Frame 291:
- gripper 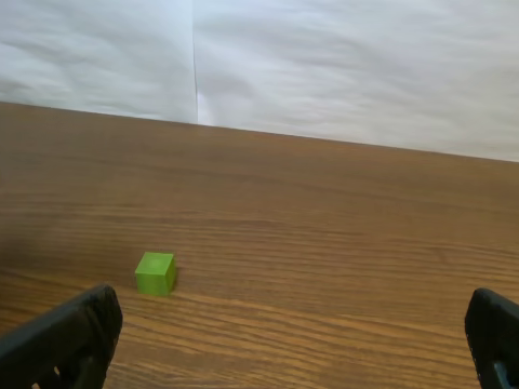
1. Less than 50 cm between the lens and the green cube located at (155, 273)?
Yes.
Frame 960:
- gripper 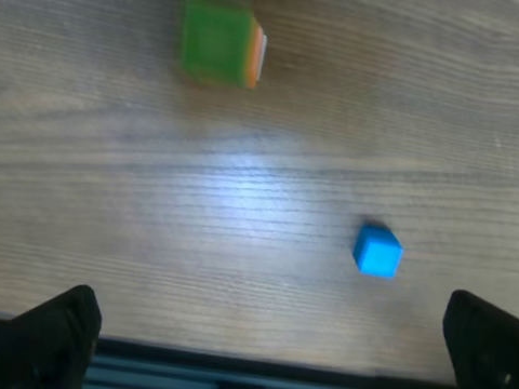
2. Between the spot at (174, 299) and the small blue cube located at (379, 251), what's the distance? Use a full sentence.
The real-world distance between the spot at (174, 299) and the small blue cube located at (379, 251) is approximately 16.9 cm.
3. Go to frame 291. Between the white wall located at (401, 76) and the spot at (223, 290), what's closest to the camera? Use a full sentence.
Between the white wall located at (401, 76) and the spot at (223, 290), the lens is nearest to the spot at (223, 290).
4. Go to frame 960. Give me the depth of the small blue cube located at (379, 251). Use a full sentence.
Looking through the camera, the small blue cube located at (379, 251) is about 24.7 cm away.
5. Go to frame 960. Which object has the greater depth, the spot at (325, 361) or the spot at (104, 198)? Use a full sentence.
Measured from the camera, the farther of the spot at (325, 361) and the spot at (104, 198) is the spot at (325, 361).
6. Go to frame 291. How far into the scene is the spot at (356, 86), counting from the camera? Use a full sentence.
The spot at (356, 86) has a depth from the camera of 56.6 cm.
